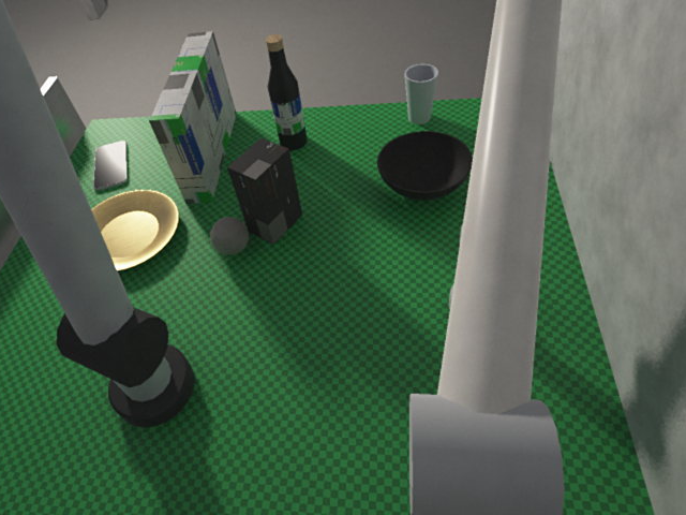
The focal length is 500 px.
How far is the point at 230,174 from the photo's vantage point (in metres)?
0.81

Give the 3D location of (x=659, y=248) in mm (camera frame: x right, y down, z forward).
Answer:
(346, -10, 582)

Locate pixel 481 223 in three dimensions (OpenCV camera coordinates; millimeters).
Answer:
(70, -17, 261)

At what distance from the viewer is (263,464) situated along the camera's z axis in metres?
0.66

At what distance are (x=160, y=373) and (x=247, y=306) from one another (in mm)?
188

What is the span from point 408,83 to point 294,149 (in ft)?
0.87

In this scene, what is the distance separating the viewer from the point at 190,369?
0.72 metres

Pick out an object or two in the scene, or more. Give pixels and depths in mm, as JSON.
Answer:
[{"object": "phone", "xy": [110, 165], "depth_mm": 1072}, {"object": "box", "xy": [195, 118], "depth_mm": 903}, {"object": "bottle", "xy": [285, 98], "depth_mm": 964}, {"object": "bowl", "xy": [424, 164], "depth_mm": 988}]

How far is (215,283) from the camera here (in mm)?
851

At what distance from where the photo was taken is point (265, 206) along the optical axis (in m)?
0.83

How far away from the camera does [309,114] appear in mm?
1138

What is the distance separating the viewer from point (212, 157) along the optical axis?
0.99 m

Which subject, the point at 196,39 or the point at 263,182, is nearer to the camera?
the point at 263,182

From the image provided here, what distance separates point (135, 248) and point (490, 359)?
824 millimetres

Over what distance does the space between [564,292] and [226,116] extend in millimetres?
754

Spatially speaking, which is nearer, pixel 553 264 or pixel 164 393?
pixel 164 393

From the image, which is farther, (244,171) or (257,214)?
(257,214)

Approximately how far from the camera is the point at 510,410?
22.0 cm
